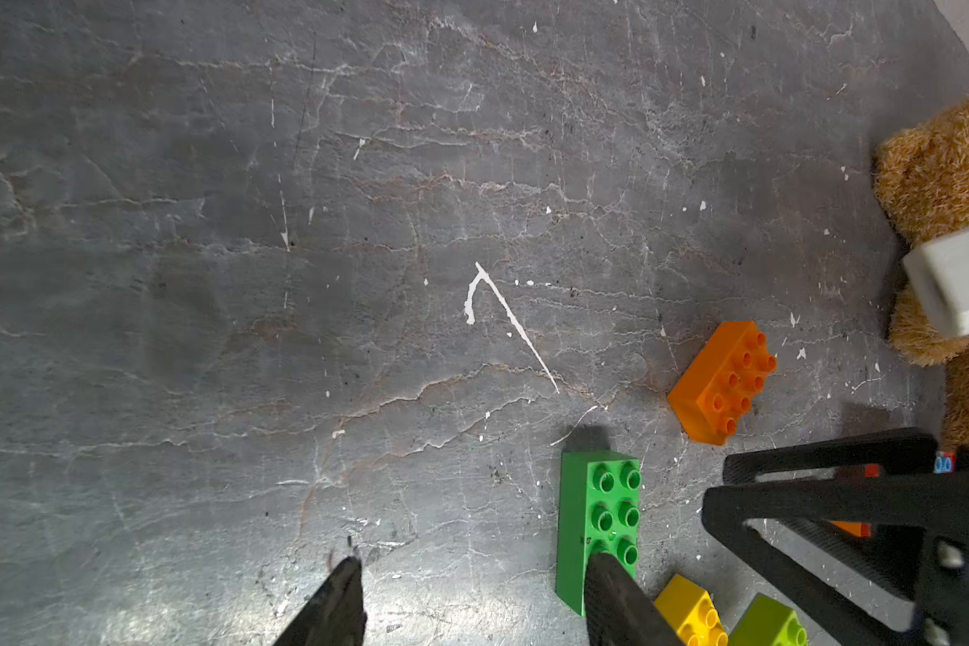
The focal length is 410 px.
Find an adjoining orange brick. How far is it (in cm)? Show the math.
Location: (714, 393)
Opposite edges: (687, 433), (761, 332)
Size in the image = √((761 − 687)² + (433 − 332)²) = 125 px
Actual size ≈ 6.6 cm
Depth = focal length × actual size ÷ size in the image = 410 × 6.6 ÷ 125 = 21.6 cm
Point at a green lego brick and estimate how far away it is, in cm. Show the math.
Location: (599, 474)
Opposite edges: (558, 531), (636, 535)
Size in the image = √((636 − 558)² + (535 − 531)²) = 78 px
Actual size ≈ 3.6 cm
Depth = focal length × actual size ÷ size in the image = 410 × 3.6 ÷ 78 = 18.9 cm
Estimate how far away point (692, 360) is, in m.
0.239
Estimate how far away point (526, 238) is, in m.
0.190
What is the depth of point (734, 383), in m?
0.221
